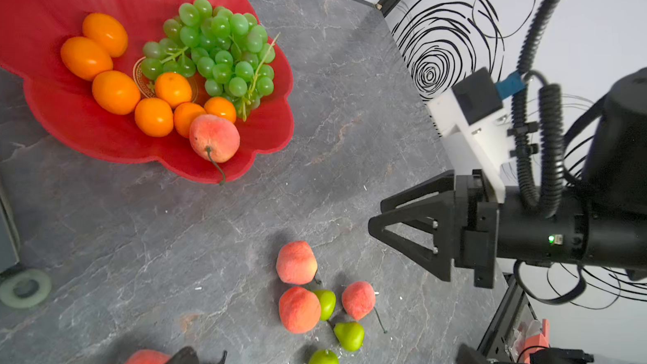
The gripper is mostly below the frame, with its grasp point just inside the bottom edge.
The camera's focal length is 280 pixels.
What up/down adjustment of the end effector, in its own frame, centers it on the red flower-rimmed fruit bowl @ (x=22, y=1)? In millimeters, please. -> 121 millimeters up
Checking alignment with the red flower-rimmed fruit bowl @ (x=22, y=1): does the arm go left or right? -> Left
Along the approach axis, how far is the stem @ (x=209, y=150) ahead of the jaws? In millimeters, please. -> About 181 millimeters
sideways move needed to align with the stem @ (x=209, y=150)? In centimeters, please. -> 10.4 centimeters to the left
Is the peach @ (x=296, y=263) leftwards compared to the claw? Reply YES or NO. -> YES
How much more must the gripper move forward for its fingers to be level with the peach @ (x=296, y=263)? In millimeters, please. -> About 161 millimeters
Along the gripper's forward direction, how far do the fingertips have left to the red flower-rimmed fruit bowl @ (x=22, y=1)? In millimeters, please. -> About 191 millimeters
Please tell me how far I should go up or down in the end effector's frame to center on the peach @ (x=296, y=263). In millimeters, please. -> 89 millimeters down
